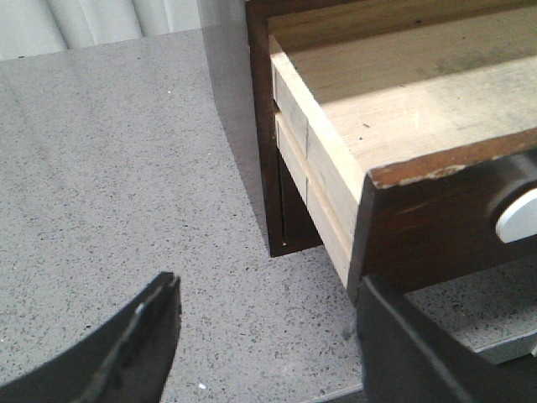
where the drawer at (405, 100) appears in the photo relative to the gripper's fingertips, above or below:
above
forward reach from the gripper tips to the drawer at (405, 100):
7.6 inches
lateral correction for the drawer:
right 3.9 inches
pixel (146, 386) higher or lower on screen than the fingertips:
lower
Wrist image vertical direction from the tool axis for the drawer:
up
